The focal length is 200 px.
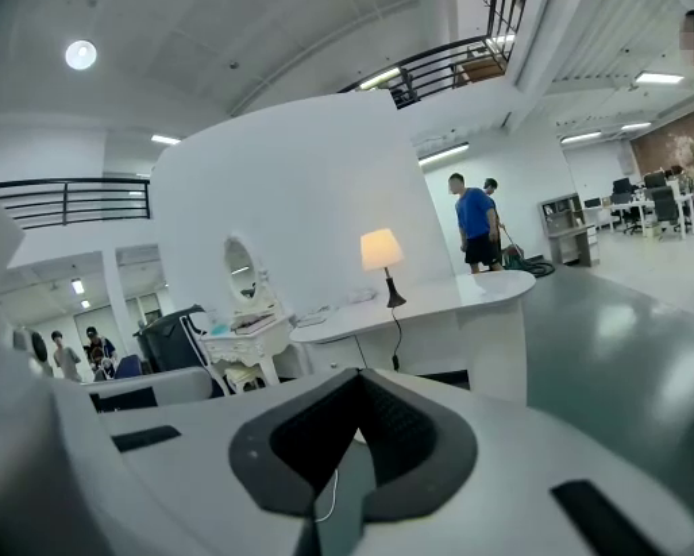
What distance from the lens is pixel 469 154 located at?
2994 mm

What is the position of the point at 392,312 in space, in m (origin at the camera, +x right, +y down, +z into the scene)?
(0.200, 0.153, 0.885)

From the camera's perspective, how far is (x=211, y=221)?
1.927 m

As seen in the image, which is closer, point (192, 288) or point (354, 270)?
point (354, 270)

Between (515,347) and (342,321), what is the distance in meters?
0.792

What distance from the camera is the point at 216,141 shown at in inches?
68.22

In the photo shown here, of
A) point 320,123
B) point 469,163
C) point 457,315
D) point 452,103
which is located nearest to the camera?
point 457,315

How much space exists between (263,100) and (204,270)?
4.889 metres

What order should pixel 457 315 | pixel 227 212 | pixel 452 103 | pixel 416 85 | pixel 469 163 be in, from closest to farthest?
pixel 457 315
pixel 227 212
pixel 452 103
pixel 416 85
pixel 469 163

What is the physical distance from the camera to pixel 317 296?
156.4 cm

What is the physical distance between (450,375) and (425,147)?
11.643 ft

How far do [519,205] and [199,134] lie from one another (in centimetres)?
493.6

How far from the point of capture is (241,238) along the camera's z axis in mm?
1781

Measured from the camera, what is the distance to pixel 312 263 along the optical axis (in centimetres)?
152.4

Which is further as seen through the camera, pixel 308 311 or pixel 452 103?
pixel 452 103

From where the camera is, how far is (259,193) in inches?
63.34

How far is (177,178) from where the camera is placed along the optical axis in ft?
7.005

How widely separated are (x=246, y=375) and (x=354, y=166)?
1818 millimetres

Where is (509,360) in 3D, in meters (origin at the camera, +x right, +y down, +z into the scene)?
(0.681, 0.358, 0.688)

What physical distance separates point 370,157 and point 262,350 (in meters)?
1.499

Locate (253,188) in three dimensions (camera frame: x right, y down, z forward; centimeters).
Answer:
(-83.1, -78.3, 162.9)

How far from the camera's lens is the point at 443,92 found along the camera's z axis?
2.005 metres

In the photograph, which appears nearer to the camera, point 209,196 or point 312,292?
point 312,292
